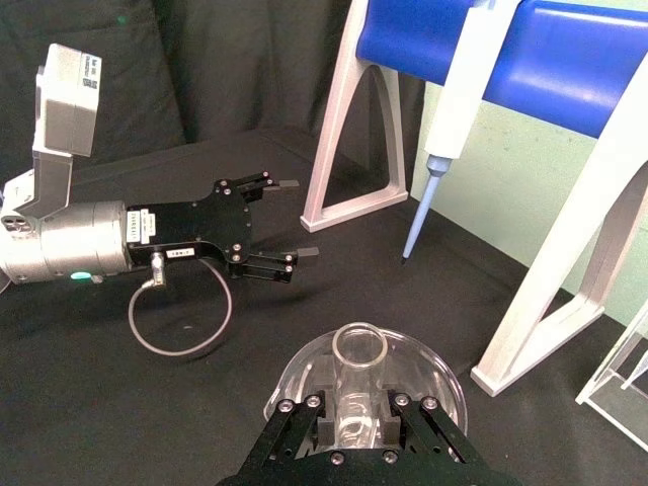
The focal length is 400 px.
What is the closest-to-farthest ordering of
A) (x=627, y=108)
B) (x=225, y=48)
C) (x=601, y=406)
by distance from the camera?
(x=627, y=108)
(x=601, y=406)
(x=225, y=48)

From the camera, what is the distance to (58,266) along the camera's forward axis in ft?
0.937

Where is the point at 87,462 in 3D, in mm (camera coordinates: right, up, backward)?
(-170, -157, -284)

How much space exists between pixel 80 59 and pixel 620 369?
1.520ft

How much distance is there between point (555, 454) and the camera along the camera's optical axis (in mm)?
290

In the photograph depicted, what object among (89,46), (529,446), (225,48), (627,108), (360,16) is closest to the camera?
(627,108)

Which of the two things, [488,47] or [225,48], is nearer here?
[488,47]

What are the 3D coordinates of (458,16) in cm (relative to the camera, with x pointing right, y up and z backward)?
(10.6, 17.9, -31.1)

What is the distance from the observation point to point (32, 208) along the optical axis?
0.250 meters

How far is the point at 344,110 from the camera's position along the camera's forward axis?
444 millimetres

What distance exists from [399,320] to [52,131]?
31.8cm

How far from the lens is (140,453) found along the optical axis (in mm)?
290

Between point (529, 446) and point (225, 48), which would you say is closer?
point (529, 446)

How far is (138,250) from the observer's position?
30.2cm

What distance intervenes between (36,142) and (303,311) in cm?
26.4

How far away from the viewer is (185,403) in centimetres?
32.1

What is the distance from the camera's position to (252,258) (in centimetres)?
32.0

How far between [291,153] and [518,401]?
1.719 ft

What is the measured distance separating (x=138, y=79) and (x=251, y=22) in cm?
21.1

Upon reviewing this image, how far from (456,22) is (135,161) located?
550 mm

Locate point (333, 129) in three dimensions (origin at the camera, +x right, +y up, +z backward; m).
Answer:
(0.012, 0.129, -0.448)

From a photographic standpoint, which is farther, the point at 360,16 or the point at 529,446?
the point at 360,16

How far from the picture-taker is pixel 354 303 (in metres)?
0.414
